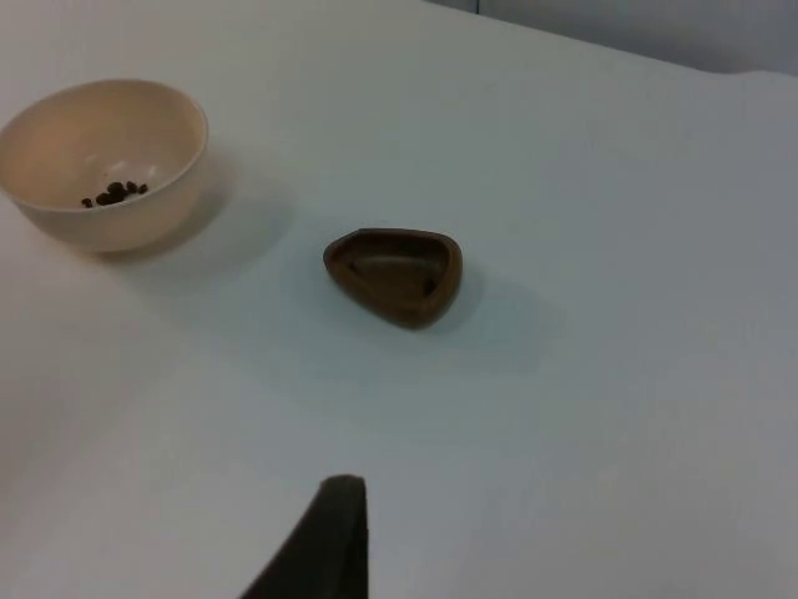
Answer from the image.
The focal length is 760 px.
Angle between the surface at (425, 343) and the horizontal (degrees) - 0 degrees
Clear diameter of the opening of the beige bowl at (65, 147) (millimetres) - 137 mm
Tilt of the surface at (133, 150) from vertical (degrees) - 30 degrees
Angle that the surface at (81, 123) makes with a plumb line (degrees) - 18 degrees
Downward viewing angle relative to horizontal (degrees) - 48 degrees
